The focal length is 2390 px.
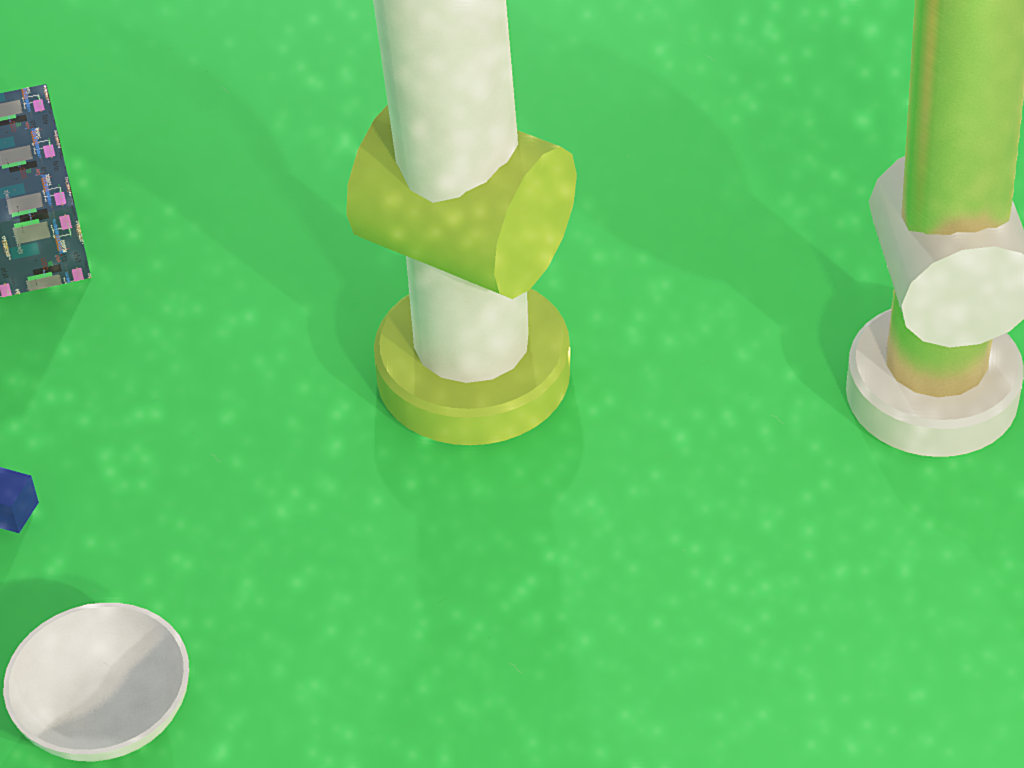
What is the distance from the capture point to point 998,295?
144.5 centimetres

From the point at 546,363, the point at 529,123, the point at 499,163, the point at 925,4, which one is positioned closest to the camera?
the point at 925,4

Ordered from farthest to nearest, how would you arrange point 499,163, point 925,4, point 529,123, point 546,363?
point 529,123 > point 546,363 > point 499,163 > point 925,4

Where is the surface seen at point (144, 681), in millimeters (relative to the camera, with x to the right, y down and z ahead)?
(-221, 179, 1436)

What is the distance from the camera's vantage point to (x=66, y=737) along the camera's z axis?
1410 mm

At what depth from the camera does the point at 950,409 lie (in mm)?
1522

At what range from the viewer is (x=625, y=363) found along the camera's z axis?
1.606m

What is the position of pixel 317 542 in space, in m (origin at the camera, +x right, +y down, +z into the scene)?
(-0.123, 0.100, 1.510)

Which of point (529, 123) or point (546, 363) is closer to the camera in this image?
point (546, 363)

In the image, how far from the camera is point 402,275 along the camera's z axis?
1.670 m

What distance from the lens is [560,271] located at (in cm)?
166.7

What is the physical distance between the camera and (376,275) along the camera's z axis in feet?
5.480

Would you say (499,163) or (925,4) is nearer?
(925,4)

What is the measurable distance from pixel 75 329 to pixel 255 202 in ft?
0.554

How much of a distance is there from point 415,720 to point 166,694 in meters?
0.149

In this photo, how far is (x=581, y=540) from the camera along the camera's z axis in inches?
59.23

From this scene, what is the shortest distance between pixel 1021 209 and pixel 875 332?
19.7 cm

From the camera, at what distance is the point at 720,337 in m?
1.620

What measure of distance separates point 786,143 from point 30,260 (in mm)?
550

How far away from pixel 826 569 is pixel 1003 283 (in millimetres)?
207

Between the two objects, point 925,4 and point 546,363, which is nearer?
point 925,4

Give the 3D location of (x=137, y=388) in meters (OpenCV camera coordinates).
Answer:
(-0.251, 0.003, 1.605)

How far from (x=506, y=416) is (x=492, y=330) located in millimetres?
60
